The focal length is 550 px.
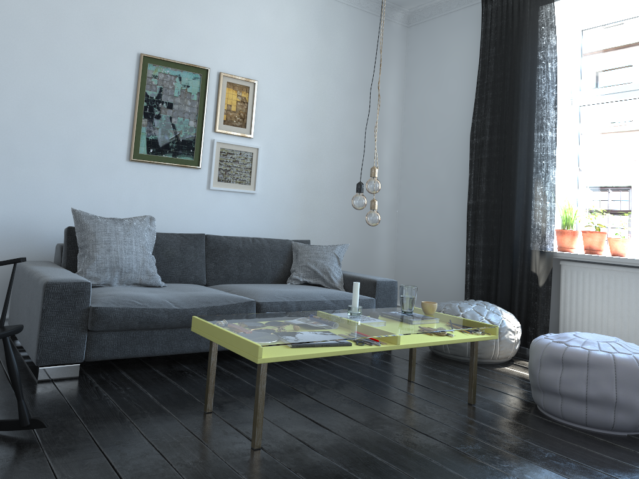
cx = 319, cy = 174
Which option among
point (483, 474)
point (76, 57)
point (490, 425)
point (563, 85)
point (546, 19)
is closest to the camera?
point (483, 474)

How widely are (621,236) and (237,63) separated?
337 centimetres

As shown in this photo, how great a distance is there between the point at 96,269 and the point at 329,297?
4.83ft

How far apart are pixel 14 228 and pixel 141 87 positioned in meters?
1.31

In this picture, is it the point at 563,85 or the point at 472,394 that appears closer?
the point at 472,394

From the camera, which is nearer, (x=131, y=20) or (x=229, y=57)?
(x=131, y=20)

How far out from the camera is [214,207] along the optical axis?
4.44 metres

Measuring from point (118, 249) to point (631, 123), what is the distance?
389 cm

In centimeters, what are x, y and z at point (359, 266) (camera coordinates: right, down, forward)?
(38, 89, 531)

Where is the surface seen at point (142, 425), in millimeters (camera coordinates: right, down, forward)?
(-707, 1006, 2195)

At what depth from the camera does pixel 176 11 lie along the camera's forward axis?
14.1ft

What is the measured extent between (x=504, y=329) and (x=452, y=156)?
1.90 m

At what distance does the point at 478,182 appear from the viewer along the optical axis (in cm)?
464

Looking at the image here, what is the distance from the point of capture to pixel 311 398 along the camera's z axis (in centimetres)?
270

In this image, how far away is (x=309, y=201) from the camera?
4.99 metres

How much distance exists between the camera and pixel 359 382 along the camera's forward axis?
3029 mm

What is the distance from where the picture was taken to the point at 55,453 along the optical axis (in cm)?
190

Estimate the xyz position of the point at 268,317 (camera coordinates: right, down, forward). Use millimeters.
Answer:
(-908, 2525, 9690)

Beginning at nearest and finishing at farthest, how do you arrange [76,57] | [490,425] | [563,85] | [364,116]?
[490,425] < [76,57] < [563,85] < [364,116]

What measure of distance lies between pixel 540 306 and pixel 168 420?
288 cm

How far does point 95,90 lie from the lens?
12.9ft

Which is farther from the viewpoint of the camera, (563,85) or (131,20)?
(563,85)

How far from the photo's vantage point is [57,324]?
2.68 meters
